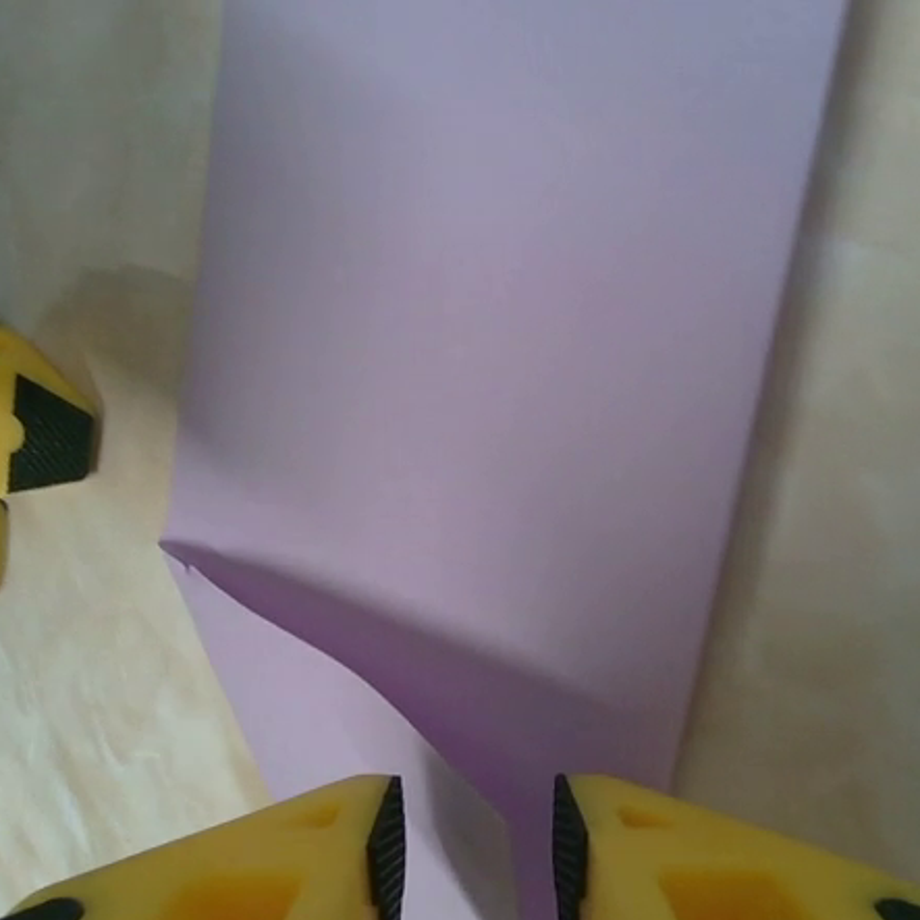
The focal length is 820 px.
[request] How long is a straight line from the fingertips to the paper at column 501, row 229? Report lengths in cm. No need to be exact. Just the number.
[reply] 7
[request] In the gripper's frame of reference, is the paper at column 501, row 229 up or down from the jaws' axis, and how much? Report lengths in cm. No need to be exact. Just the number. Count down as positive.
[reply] -6
